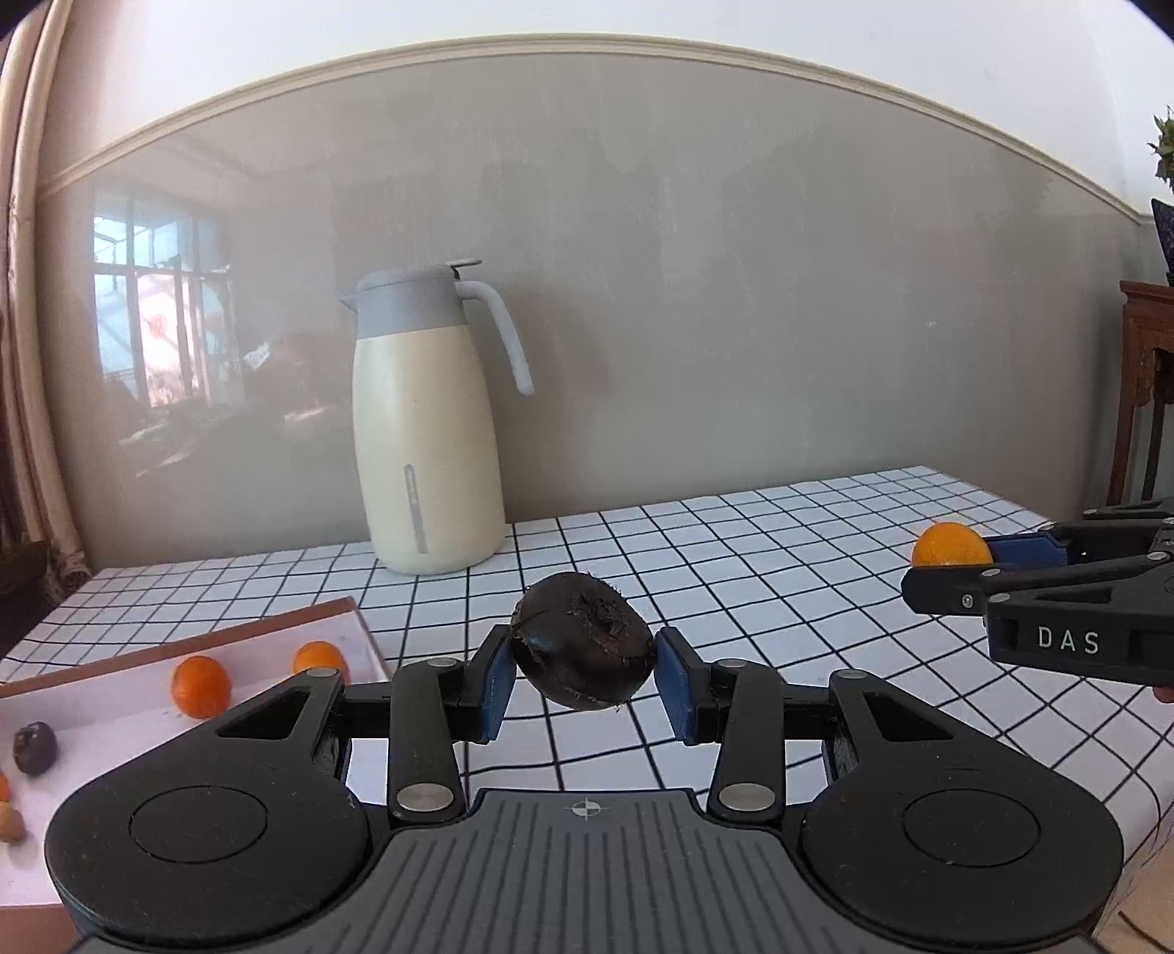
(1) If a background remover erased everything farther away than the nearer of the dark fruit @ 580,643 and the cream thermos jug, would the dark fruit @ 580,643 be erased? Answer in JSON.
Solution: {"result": "no"}
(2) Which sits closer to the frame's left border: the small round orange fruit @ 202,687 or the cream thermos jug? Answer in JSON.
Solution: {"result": "the small round orange fruit"}
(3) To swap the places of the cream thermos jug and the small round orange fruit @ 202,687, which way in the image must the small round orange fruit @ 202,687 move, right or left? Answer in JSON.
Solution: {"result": "right"}
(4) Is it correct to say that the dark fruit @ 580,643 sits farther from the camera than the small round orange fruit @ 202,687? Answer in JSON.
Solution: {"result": "no"}
